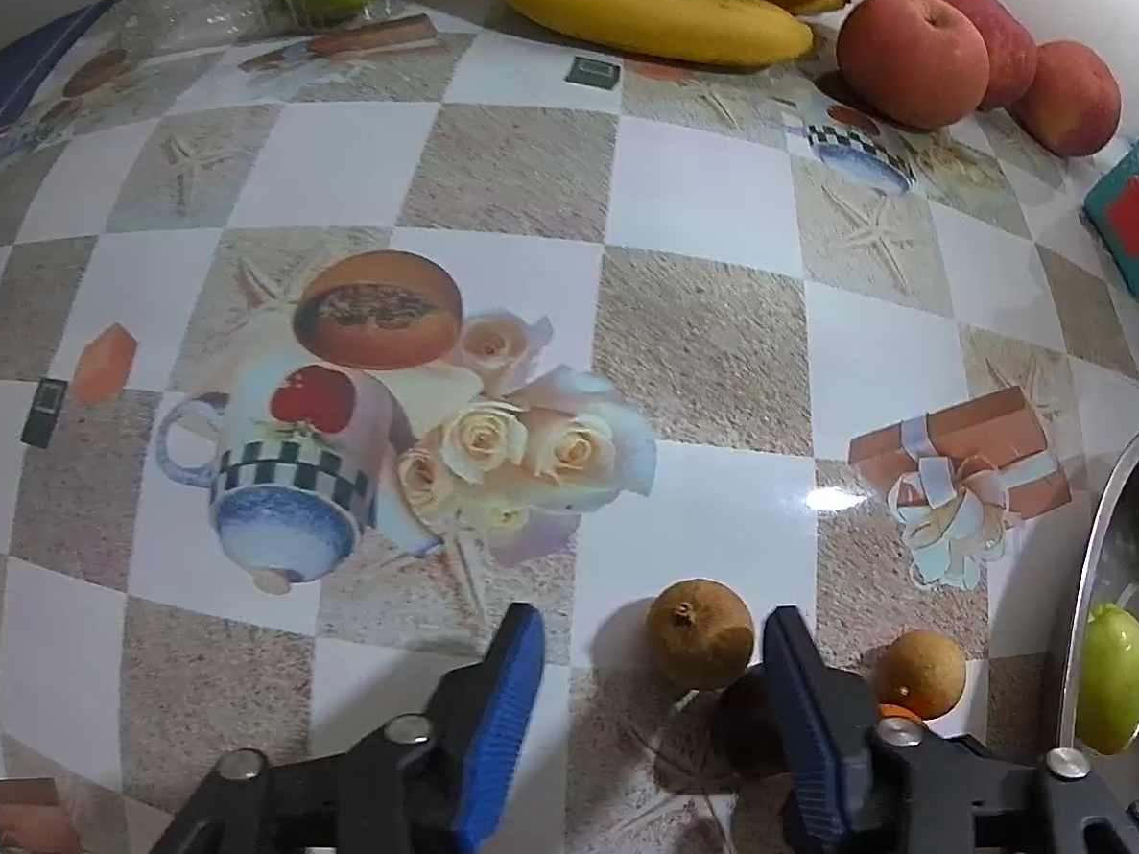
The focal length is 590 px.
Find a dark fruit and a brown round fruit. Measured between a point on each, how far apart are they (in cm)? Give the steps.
Dark fruit: at (748, 723), depth: about 12.4 cm
Brown round fruit: at (700, 634), depth: about 12.5 cm
Gap in the image plane: about 2.4 cm
Depth gap = 12.5 - 12.4 = 0.1 cm
Straight-line distance = sqrt(gap in the image plane^2 + depth gap^2) = sqrt(2.4^2 + 0.1^2) = 2.4 cm
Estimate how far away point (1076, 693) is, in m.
0.128
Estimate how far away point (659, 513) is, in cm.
15.4
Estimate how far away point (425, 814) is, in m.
0.063
